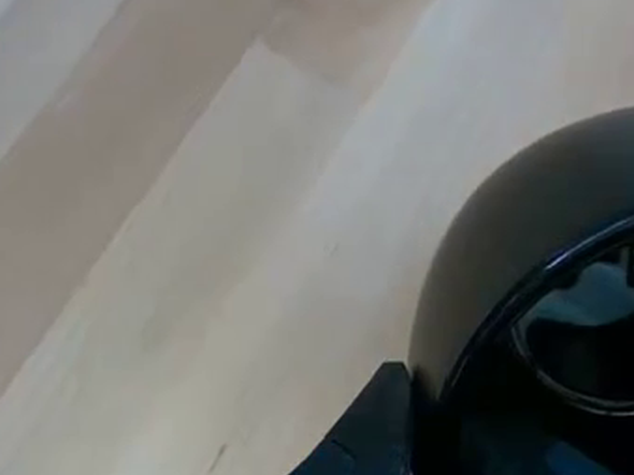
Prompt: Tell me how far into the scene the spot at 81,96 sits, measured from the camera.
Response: 23 centimeters

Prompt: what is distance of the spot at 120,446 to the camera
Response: 21 centimeters

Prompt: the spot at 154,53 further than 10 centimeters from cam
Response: Yes

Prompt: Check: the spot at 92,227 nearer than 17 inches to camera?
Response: Yes

